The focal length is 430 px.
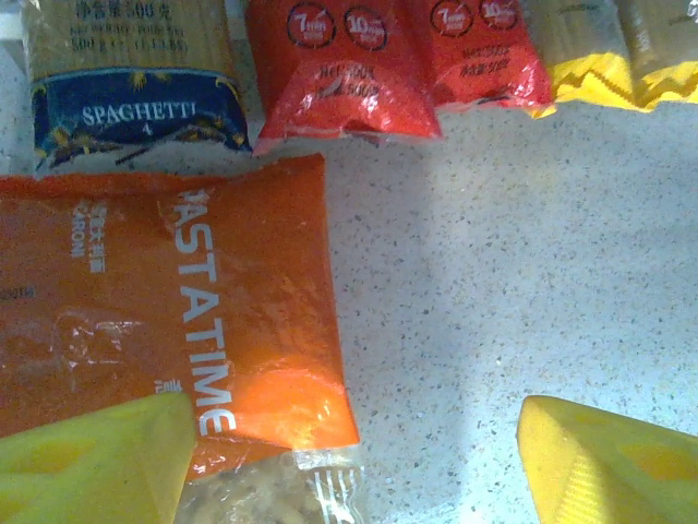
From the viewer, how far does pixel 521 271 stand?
30.2 cm

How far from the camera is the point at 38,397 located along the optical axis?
0.565 feet

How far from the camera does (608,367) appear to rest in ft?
1.00

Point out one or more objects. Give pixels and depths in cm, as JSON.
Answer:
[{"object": "orange Pastatime bag", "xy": [164, 306], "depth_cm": 18.2}, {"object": "spaghetti packs", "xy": [338, 66], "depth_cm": 17.1}]

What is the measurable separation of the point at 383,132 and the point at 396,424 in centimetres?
16.6

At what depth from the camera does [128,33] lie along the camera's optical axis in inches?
6.32

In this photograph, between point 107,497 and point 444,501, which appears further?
point 444,501

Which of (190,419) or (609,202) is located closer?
(190,419)

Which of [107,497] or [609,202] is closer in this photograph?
[107,497]

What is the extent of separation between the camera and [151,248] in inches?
7.28

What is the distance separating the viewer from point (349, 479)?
0.20 meters

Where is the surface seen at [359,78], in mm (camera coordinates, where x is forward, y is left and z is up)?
(176, -4, 76)

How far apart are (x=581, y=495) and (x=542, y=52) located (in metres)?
0.23

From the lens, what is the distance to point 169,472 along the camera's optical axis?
0.273 feet

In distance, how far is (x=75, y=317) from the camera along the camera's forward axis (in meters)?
0.18

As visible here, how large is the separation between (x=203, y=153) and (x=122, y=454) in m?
0.21

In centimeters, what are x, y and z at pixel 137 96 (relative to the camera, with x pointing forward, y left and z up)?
(15.6, 7.8, 6.1)

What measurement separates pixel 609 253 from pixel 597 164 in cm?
7.6
